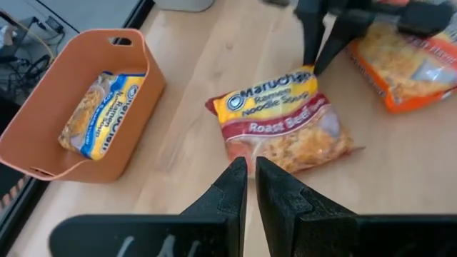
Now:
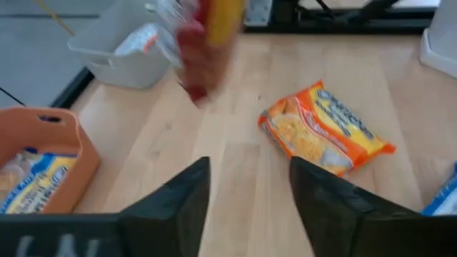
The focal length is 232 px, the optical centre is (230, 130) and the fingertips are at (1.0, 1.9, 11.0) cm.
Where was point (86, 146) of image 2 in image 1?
[152, 66]
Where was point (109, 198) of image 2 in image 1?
[176, 116]
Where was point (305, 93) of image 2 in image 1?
out of view
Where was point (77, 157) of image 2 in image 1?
[145, 76]
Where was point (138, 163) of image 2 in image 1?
[201, 85]
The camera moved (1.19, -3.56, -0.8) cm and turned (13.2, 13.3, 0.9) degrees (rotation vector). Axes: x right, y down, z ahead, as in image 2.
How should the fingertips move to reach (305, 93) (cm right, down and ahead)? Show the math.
Match in image 1: out of view, so can't triangulate
Estimated depth ~ 32.8 cm
Right of the camera = (x - centre x) * depth / focal length = (305 - 230) * 32.8 / 232 = 10.6 cm
Down from the camera = (y - centre y) * depth / focal length = (93 - 130) * 32.8 / 232 = -5.2 cm
Offset = (right, down, depth) - fingertips = (10.6, -5.2, 32.8) - (1.0, 1.9, 11.0) = (9.6, -7.1, 21.8) cm
If I closed now, would that point be between the fingertips? no
